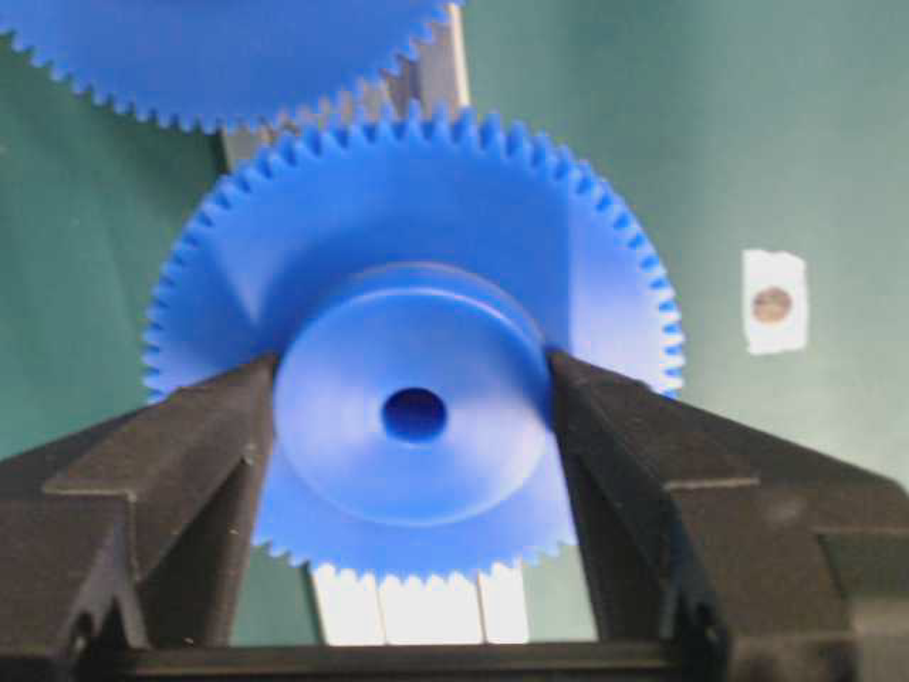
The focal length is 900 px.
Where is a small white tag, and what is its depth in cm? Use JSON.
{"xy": [774, 280], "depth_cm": 26.5}
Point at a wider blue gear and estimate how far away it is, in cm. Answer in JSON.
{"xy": [412, 259], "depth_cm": 16.0}
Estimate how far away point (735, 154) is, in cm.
25.2
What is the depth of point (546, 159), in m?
0.156
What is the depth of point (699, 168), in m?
0.253
